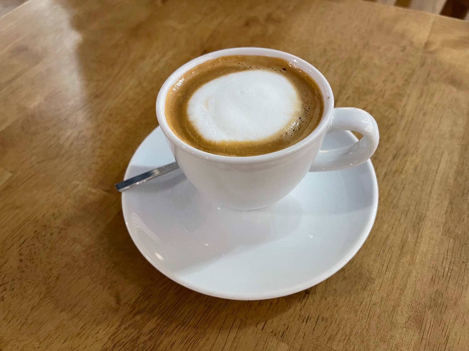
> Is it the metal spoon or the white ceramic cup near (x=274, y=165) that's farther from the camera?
The metal spoon
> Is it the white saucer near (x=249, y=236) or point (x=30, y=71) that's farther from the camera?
Point (x=30, y=71)
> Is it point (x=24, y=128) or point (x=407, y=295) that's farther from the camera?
Point (x=24, y=128)
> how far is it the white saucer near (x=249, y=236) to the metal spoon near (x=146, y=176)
7.1 centimeters
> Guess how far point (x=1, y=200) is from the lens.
27.0 centimeters
